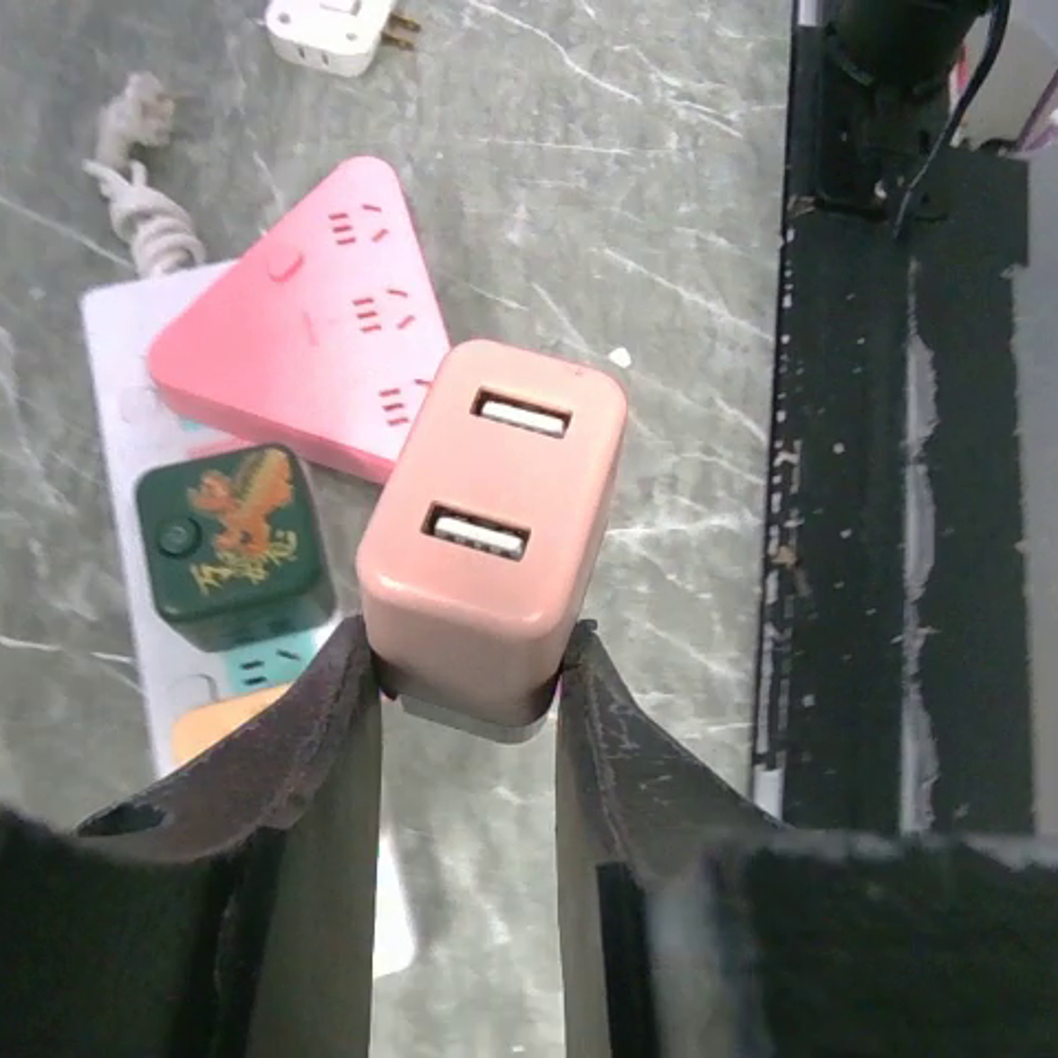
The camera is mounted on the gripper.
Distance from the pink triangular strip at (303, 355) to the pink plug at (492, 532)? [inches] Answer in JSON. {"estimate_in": 11.1}
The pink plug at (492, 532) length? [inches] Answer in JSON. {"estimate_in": 2.0}
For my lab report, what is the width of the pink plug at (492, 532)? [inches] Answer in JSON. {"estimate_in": 1.0}
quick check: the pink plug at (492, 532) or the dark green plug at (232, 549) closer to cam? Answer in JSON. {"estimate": "pink plug"}
